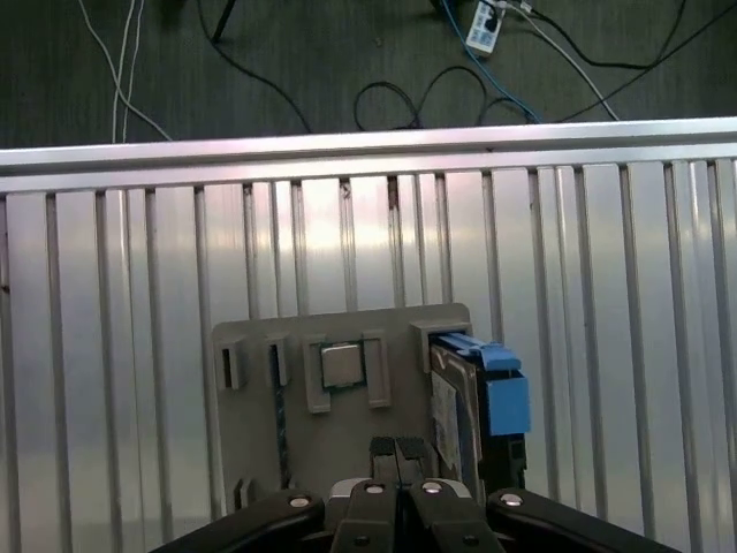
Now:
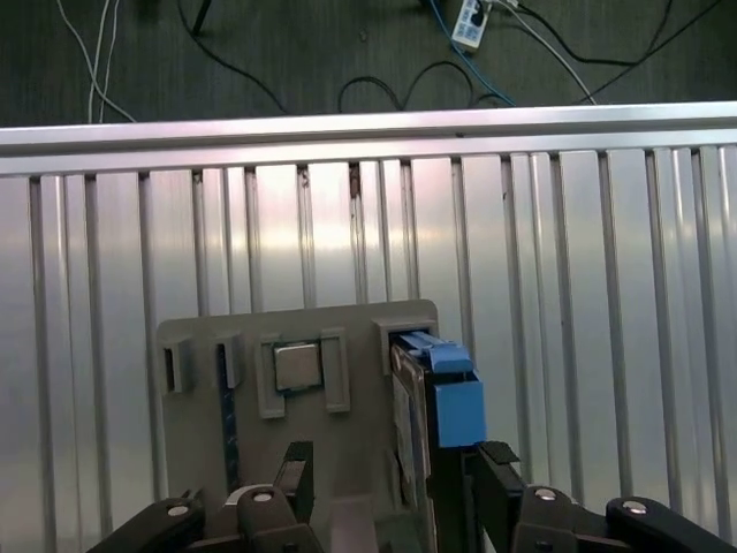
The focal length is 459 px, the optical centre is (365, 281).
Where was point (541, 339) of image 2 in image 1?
[566, 339]
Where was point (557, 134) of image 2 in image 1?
[581, 148]
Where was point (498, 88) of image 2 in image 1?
[511, 92]
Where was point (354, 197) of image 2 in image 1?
[391, 208]
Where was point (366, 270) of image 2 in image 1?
[403, 275]
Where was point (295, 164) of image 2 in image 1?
[338, 177]
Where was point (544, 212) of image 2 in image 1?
[568, 221]
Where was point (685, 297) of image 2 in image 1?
[702, 301]
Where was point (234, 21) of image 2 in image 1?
[253, 29]
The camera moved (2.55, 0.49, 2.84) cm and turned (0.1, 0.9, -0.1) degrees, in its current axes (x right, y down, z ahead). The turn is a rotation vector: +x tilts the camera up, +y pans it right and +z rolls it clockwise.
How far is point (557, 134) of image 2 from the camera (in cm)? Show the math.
In image 1: (581, 148)
Lens distortion: small
With the camera's turn undone = (581, 148) rotated by (-0.1, -0.9, 0.1) degrees = (572, 150)
Parallax in y = 150 - 134 = 16 px
Pixels from centre = 150 - 281 = -131 px
Depth = (focal length * move down - pixels from centre * move ahead) / parallax = (459 * 0.49 - (-131) * 2.84) / 16 = (224.91 - (-372.04)) / 16 = 596.95 / 16 = 37.3 cm
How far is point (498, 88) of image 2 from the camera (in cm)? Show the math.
In image 1: (511, 92)
Lens distortion: small
With the camera's turn undone = (511, 92) rotated by (-0.1, -0.9, 0.1) degrees = (503, 94)
Parallax in y = 94 - 88 = 6 px, too small to triangulate
Estimated depth: about 123.8 cm
